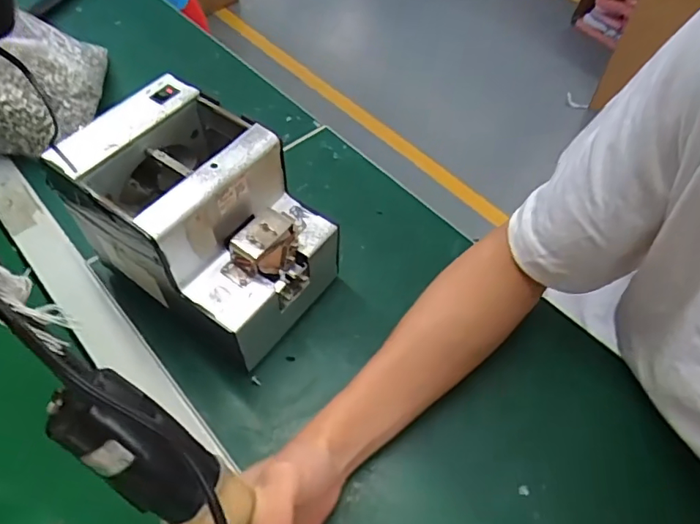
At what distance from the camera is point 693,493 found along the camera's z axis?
15.13 inches

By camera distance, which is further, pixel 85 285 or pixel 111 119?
pixel 85 285

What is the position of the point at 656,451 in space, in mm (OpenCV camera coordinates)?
(236, 146, 406)

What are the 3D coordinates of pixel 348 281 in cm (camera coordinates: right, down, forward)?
(-0.2, 1.8, 49.4)

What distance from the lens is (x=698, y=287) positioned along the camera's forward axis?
310mm

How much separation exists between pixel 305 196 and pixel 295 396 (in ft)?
0.731

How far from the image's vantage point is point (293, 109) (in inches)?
24.66

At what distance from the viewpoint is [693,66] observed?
253 millimetres

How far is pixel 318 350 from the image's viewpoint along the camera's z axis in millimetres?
446

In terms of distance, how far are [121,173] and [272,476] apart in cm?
25.1

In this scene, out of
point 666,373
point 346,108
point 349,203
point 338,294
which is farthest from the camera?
point 346,108

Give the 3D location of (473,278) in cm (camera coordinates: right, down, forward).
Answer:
(9.7, 1.3, 41.3)

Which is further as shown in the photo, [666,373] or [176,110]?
[176,110]

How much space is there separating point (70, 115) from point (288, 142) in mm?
233

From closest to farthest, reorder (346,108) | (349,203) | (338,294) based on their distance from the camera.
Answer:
(338,294)
(349,203)
(346,108)

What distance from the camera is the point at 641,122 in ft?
0.971

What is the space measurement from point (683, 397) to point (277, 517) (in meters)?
0.259

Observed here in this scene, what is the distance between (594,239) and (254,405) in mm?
283

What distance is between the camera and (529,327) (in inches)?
17.47

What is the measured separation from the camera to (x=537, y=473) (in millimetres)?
393

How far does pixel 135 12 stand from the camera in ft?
2.454

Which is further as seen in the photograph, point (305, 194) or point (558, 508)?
point (305, 194)

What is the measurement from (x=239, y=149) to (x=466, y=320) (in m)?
0.209
